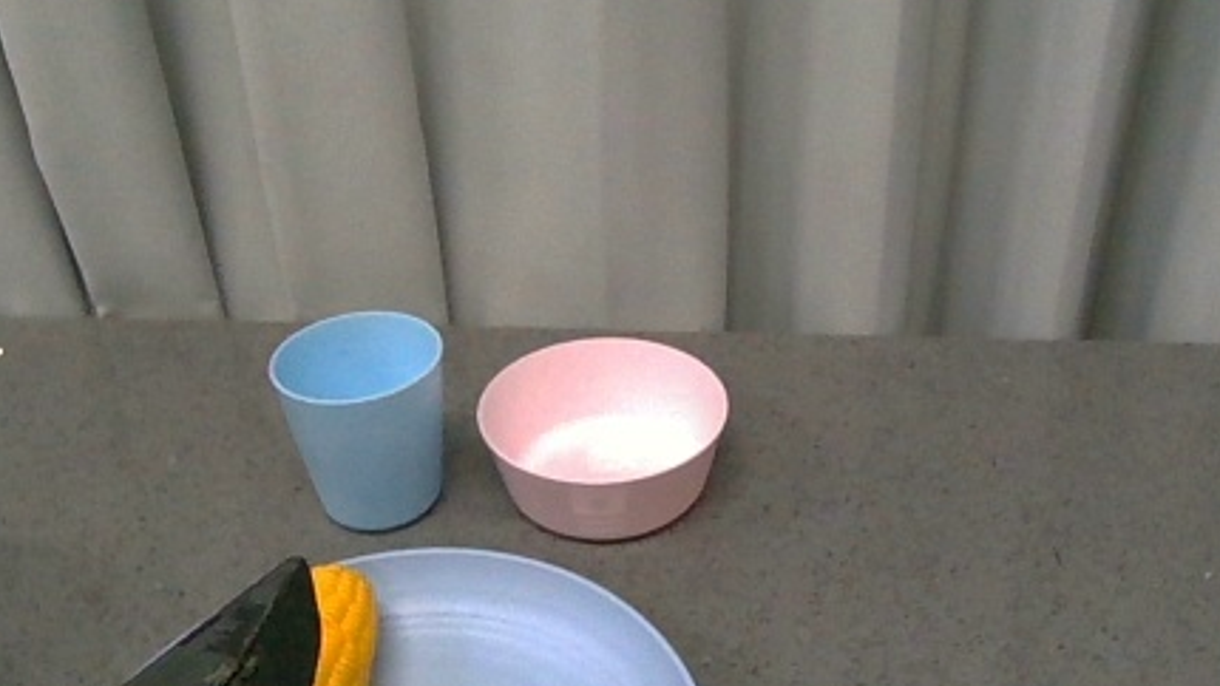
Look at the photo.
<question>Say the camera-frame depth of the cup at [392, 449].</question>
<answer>50.4 cm.</answer>
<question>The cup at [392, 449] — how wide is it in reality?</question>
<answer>6.7 cm.</answer>
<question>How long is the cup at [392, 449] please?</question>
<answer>10.2 cm.</answer>
